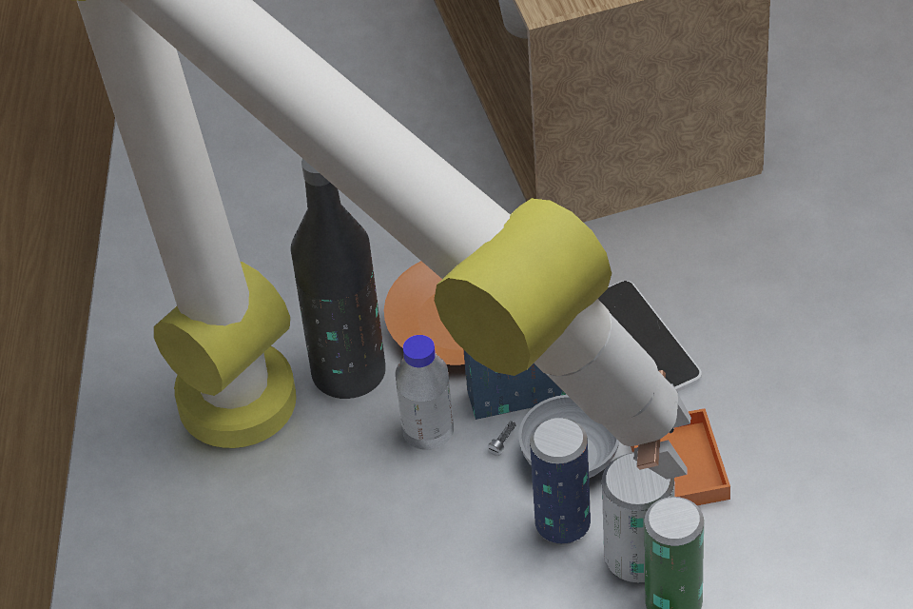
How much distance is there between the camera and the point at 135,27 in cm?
214.5

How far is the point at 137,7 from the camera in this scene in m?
2.045

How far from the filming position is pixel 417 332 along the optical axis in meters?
2.568

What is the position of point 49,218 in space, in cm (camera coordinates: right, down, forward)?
(-64.6, -13.7, 400.0)

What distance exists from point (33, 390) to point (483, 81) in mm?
1230

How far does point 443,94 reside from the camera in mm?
2803

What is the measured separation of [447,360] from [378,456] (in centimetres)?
12.7

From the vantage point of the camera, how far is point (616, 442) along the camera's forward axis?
2420 millimetres

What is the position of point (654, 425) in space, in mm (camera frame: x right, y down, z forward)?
(154, 94, 1957)

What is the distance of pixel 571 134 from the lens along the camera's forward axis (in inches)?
100.80

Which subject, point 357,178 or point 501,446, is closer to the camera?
point 357,178

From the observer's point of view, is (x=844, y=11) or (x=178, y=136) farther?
(x=844, y=11)

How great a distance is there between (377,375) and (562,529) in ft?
0.902

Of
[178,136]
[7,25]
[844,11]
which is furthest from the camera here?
[7,25]

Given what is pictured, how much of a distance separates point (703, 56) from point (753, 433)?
0.385m

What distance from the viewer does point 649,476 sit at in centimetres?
228.5

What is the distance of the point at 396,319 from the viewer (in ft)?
8.428
